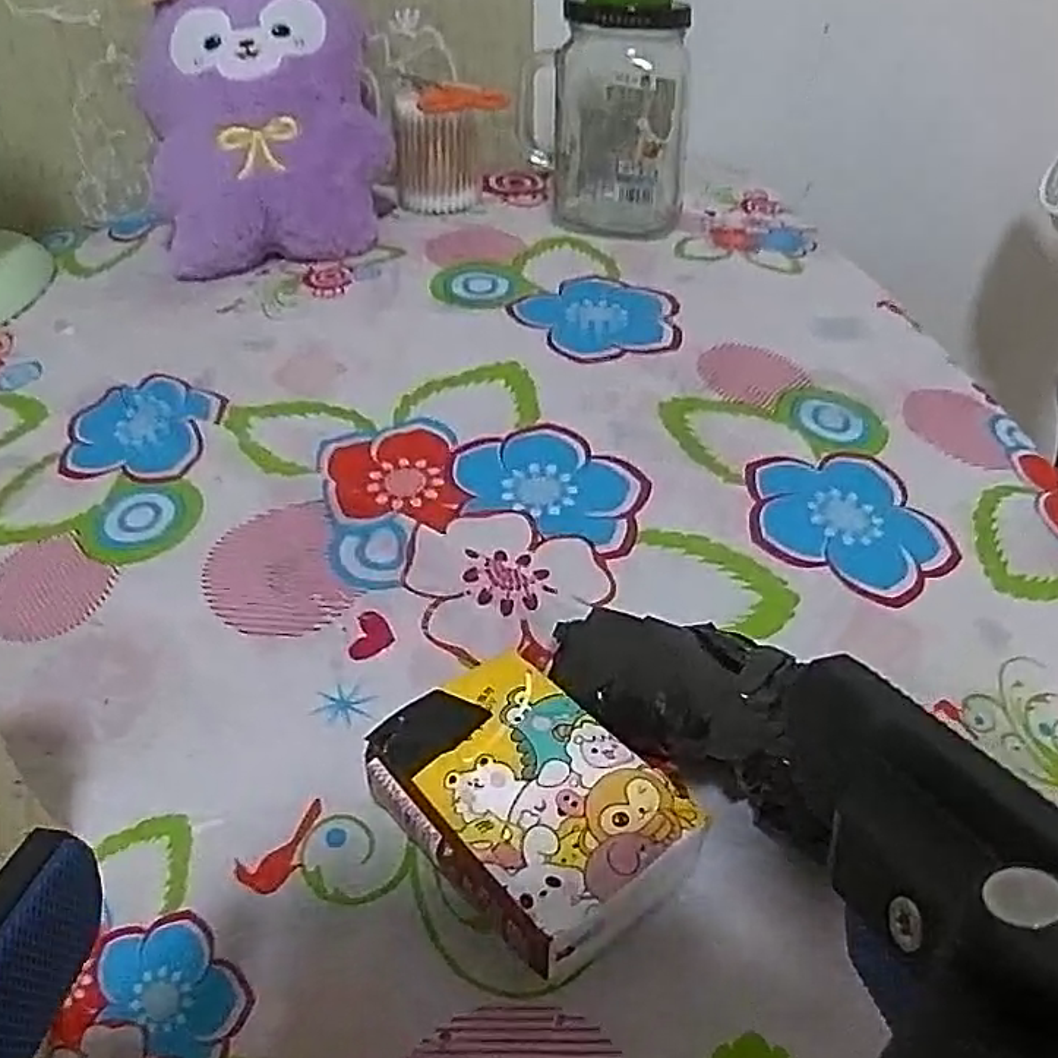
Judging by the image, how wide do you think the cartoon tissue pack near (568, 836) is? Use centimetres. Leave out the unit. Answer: 5.2
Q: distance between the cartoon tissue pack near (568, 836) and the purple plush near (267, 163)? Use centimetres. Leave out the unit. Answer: 39.6
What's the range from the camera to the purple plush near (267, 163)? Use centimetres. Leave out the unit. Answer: 44.1
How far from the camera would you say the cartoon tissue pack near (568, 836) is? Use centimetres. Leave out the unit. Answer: 19.7
